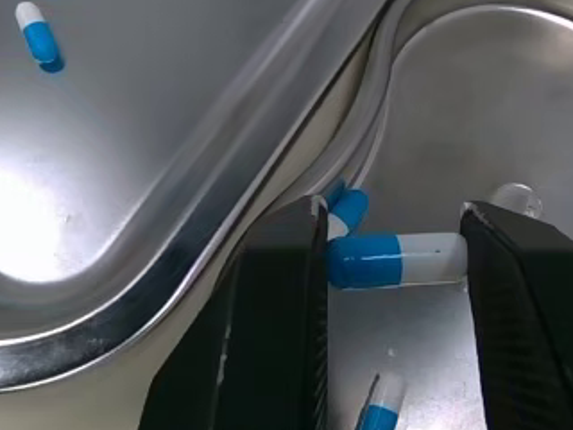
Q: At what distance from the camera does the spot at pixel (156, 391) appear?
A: Depth: 68 mm.
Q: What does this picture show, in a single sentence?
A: It shows a close view of a robot gripper with dark fingers handling a blue and white capsule over a metal tray, with another metal tray beside it.
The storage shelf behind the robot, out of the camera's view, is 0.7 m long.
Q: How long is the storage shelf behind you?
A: The storage shelf is 0.7 m long.
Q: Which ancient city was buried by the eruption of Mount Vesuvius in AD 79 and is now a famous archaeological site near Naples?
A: That city was Pompeii.
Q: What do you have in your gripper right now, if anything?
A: I have a blue and white capsule between my fingers.
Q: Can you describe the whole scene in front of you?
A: Two shiny metal trays sit side by side on a pale surface, with blue and white capsules in them. My dark gripper fingers are over the tray on the right, with a capsule between them. A bright reflection shows on the tray on the left.
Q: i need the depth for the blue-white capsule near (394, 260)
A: The blue-white capsule near (394, 260) sits about 98 mm away.
